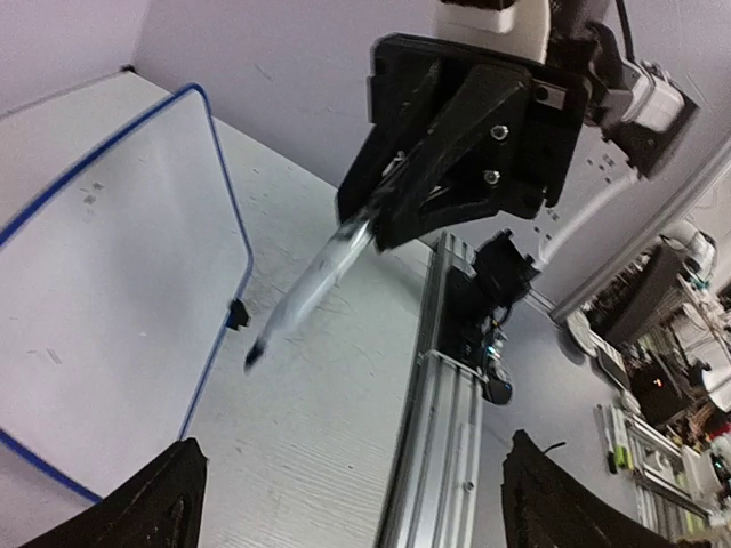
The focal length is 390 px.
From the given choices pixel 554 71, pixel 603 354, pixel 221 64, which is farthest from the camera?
pixel 603 354

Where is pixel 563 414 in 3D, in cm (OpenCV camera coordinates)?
(34.7, 24.7, 55.3)

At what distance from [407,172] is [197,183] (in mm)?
241

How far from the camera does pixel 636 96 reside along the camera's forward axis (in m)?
0.18

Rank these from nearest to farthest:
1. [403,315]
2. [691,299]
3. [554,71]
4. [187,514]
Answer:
[187,514], [554,71], [403,315], [691,299]

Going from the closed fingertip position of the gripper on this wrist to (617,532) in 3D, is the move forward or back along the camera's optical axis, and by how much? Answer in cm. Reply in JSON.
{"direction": "back", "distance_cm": 4.5}

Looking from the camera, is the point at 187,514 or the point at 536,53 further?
the point at 536,53

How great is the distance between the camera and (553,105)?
0.433ft

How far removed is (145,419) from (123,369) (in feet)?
0.14

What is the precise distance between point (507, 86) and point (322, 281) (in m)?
0.09

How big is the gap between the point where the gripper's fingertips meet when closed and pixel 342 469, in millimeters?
286

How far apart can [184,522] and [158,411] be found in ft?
0.63

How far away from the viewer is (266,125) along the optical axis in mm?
673

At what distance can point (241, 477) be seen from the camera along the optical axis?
0.29 m

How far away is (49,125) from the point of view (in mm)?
429

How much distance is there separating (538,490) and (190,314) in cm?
28.6

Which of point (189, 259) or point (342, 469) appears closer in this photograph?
point (189, 259)

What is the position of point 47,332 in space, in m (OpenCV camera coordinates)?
(-0.154, 0.033, 0.150)

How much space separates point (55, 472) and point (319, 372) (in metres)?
0.29

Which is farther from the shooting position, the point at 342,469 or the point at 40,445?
the point at 342,469

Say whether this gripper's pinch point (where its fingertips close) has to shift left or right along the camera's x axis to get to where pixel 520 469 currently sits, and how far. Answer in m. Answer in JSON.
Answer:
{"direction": "right", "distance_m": 0.043}

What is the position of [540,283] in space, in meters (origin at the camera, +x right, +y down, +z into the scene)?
(0.373, 0.034, 0.723)

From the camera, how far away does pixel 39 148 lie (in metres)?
0.40

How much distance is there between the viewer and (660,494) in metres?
0.53

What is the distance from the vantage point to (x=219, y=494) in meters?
0.27

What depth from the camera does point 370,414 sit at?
15.79 inches

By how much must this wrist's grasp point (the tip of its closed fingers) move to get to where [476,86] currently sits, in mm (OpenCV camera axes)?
(42, -115, 28)
